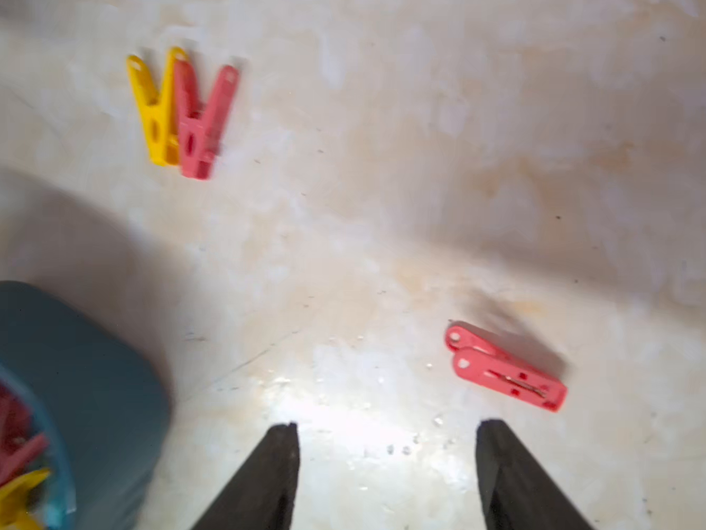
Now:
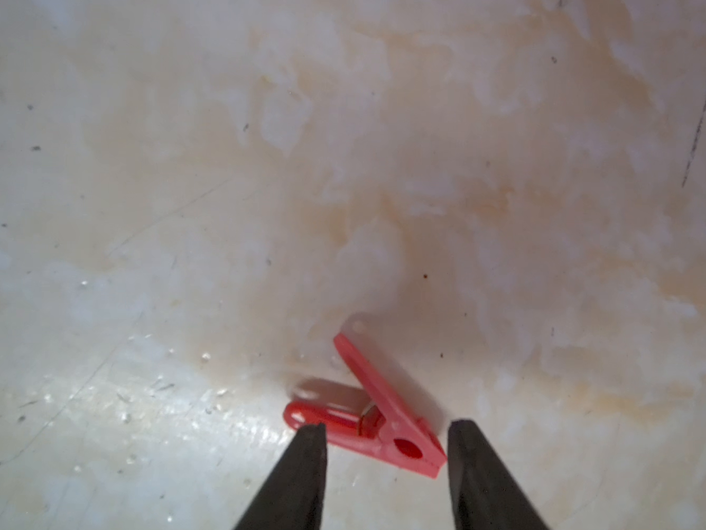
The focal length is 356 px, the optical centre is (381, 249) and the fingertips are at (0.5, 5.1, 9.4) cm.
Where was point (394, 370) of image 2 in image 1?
[535, 292]
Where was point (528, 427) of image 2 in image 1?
[665, 352]
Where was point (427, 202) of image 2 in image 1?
[557, 161]
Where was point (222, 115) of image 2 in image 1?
[414, 119]
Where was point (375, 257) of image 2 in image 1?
[517, 204]
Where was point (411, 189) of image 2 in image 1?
[544, 153]
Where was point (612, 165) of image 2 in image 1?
out of view
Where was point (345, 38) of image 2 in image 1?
[492, 57]
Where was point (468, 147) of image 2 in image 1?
[590, 116]
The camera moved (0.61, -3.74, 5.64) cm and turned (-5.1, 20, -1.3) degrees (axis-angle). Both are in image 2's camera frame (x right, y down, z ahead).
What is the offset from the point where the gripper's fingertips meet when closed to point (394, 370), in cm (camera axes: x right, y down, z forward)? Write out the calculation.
In image 1: (535, 292)
Lens distortion: small
Without the rotation = (535, 292) rotated by (5.1, -20, 1.3) degrees = (401, 259)
Disparity in y = 259 - 370 = -111 px
Pixels from centre = 259 - 249 = 10 px
Depth = (focal length * move down - pixels from centre * move ahead) / disparity = (356 * (-3.74) - 10 * 5.64) / (-111) = (-1331.44 - 56.4) / (-111) = -1387.84 / (-111) = 12.5 cm
Right of the camera: about 0.4 cm
Down from the camera: about 4.0 cm
From the fingertips = (right, down, depth) - fingertips = (0.4, 4.0, 12.5) - (0.5, 5.1, 9.4) = (-0.1, -1.1, 3.1) cm
Between the fingers? no
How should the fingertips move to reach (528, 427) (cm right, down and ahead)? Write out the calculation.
In image 1: (665, 352)
Lens distortion: small
Without the rotation = (665, 352) rotated by (5.1, -20, 1.3) degrees = (496, 307)
Disparity in y = 307 - 427 = -120 px
Pixels from centre = 307 - 249 = 58 px
Depth = (focal length * move down - pixels from centre * move ahead) / disparity = (356 * (-3.74) - 58 * 5.64) / (-120) = (-1331.44 - 327.12) / (-120) = -1658.56 / (-120) = 13.8 cm
Right of the camera: about 5.7 cm
Down from the camera: about 6.4 cm
From the fingertips = (right, down, depth) - fingertips = (5.7, 6.4, 13.8) - (0.5, 5.1, 9.4) = (5.2, 1.3, 4.4) cm
Between the fingers? no
